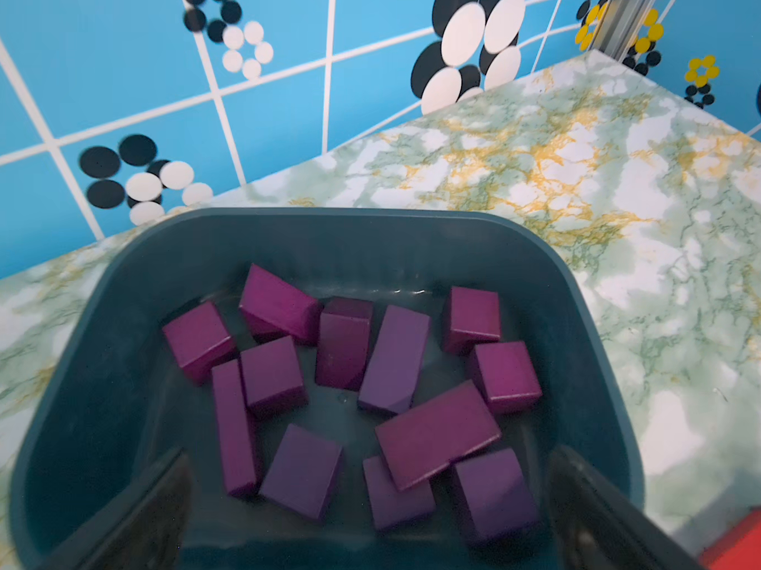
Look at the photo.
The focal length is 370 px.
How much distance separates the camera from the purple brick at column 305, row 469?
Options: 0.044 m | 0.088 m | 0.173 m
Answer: 0.173 m
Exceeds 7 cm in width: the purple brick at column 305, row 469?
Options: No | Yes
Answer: No
